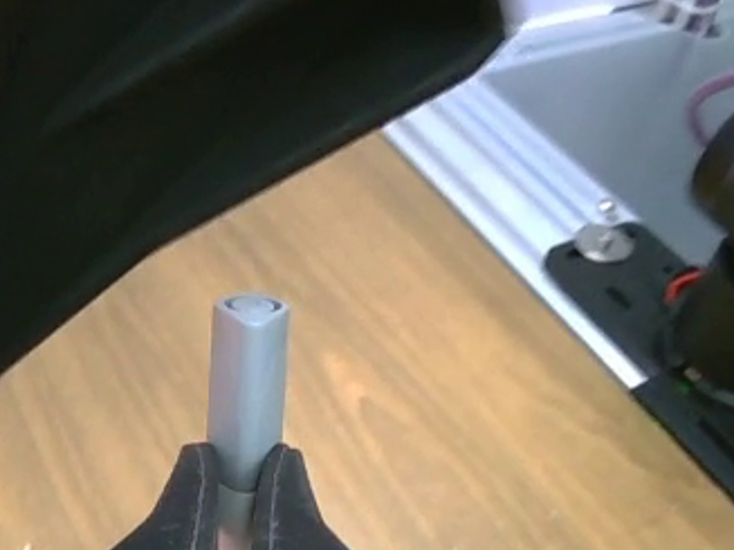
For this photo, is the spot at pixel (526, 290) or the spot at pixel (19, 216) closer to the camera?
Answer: the spot at pixel (19, 216)
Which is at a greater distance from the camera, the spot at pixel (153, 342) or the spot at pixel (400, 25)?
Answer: the spot at pixel (153, 342)
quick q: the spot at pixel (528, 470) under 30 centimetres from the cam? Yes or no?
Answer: no
